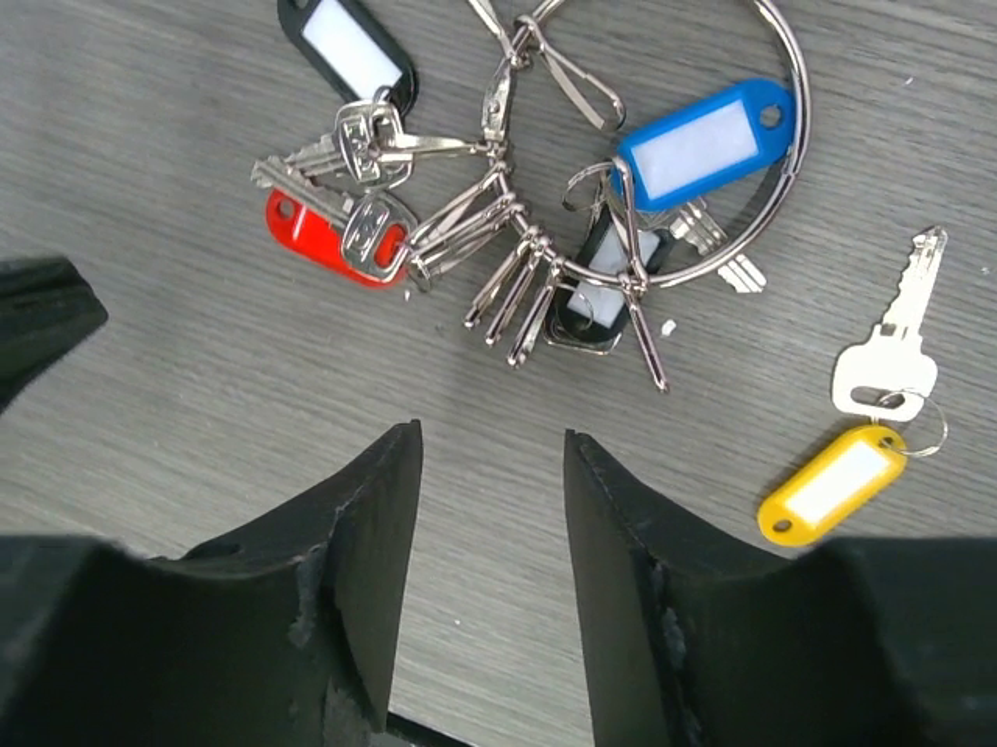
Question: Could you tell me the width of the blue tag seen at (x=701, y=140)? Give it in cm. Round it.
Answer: Roughly 2 centimeters

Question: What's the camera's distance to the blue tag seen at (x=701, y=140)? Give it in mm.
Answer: Roughly 156 millimeters

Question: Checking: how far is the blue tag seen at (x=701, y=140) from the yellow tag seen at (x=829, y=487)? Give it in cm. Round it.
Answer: Roughly 11 centimeters

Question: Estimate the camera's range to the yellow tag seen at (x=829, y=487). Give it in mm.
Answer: Roughly 178 millimeters

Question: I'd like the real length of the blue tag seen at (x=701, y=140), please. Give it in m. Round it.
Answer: Roughly 0.04 meters

